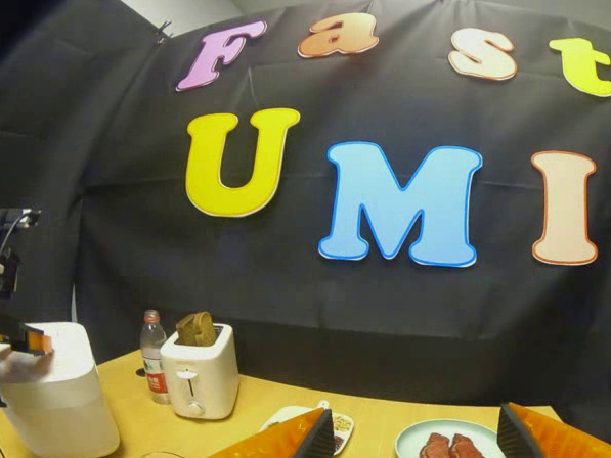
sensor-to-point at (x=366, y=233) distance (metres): 0.75
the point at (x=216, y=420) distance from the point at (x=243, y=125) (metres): 0.79
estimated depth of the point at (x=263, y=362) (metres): 0.78
